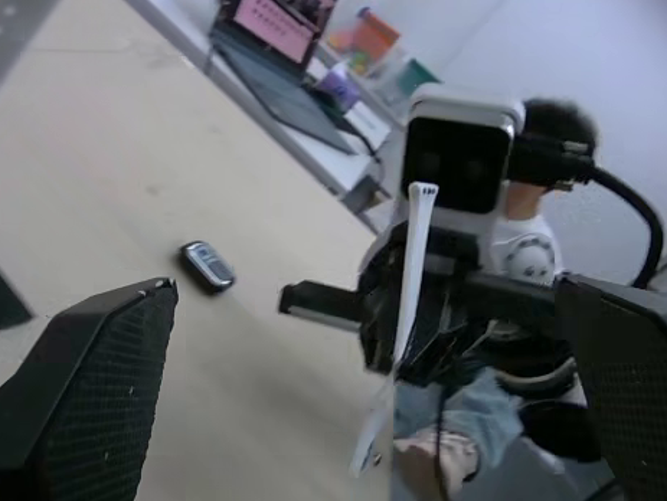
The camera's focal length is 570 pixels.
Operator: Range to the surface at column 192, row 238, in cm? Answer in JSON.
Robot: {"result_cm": 41.8}
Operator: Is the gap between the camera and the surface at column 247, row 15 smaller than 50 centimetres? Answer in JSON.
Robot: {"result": false}
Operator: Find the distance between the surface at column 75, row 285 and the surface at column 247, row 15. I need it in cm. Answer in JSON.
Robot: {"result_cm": 86.1}
